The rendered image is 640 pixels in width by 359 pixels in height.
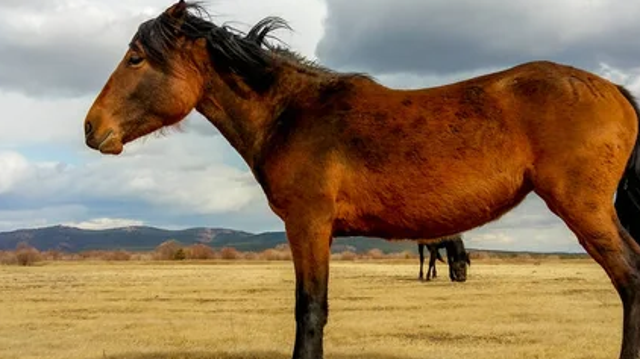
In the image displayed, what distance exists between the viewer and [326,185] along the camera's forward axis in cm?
627

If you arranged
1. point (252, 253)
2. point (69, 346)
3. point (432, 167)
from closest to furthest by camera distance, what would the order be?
point (432, 167), point (69, 346), point (252, 253)

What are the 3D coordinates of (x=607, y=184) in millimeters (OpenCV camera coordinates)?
(2530, 40, 6013)

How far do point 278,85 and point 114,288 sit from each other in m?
18.8

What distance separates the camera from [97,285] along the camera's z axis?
1017 inches

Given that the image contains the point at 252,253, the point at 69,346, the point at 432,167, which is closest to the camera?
the point at 432,167

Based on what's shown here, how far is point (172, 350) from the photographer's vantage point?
32.0ft

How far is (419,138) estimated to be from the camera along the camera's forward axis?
248 inches

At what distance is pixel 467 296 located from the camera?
19932mm

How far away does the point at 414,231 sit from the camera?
6494 mm

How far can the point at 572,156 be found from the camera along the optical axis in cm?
597

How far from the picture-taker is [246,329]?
12.6 metres

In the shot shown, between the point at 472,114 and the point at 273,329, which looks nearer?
the point at 472,114

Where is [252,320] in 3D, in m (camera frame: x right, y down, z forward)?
(-1.40, 2.92, 14.21)

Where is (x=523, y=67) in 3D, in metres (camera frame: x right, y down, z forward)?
(1.97, -1.08, 6.61)

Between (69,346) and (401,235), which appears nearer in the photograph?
(401,235)

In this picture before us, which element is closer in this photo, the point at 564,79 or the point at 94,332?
the point at 564,79

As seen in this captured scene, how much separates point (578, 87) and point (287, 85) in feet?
9.35

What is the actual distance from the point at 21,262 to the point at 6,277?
23013 mm

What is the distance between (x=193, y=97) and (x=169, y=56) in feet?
1.56

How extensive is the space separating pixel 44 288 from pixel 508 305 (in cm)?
1609

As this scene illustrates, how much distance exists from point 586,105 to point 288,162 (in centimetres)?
275

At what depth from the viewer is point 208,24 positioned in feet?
23.7
